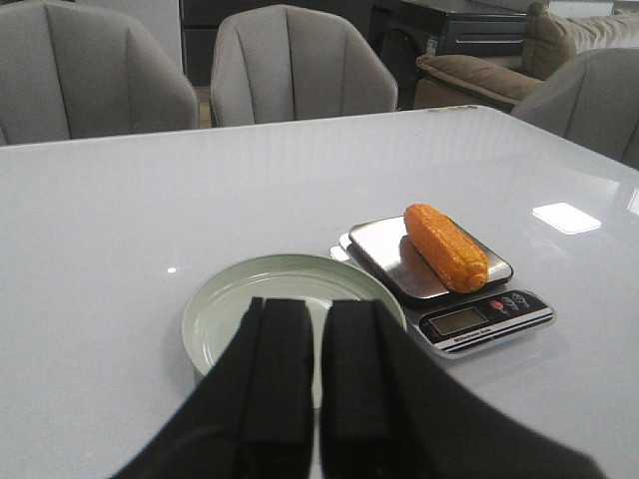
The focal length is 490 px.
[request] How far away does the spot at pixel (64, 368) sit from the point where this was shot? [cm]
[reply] 40
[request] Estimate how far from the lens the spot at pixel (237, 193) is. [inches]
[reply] 27
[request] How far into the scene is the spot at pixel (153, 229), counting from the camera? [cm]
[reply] 60
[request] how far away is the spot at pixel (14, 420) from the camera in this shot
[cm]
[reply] 36
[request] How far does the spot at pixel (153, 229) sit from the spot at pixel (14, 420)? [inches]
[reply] 11
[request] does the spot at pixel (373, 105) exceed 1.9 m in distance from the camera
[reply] no
